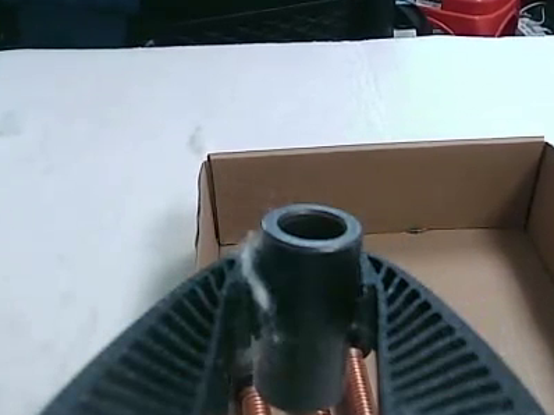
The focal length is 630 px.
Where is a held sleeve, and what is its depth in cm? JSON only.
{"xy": [305, 301], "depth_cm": 11.7}
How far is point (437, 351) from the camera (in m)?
0.10
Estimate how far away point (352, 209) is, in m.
0.28
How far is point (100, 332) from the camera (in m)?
0.25
